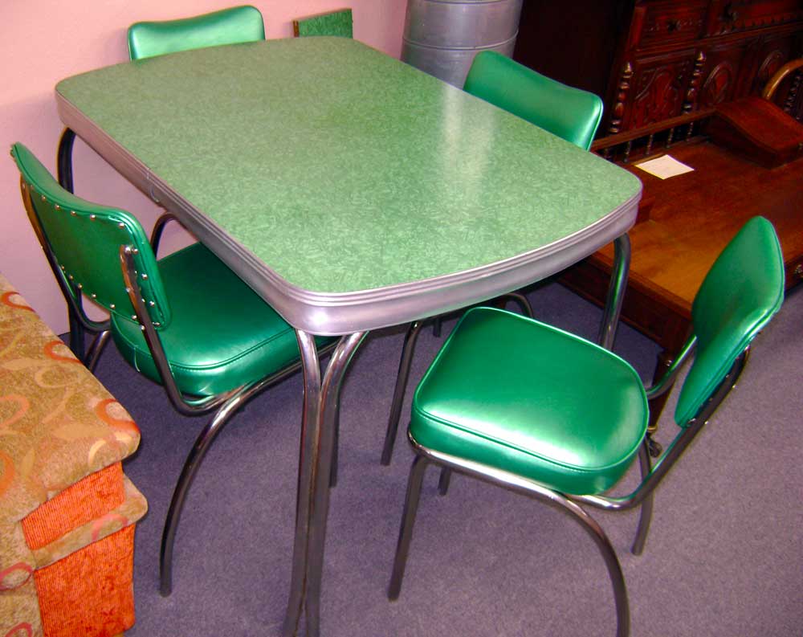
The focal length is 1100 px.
> What size is the green formica table top at (x=349, y=177) along its longest edge?
3.6 ft
> What is the real-world size of the green chair seat cushion at (x=531, y=402) at its longest?
1.4 ft
> how far away is the green formica table top at (x=349, y=177) from the green chair seat cushion at (x=531, y=402)
1.8 ft
> depth of the green chair backrest at (x=732, y=310)
6.2 ft
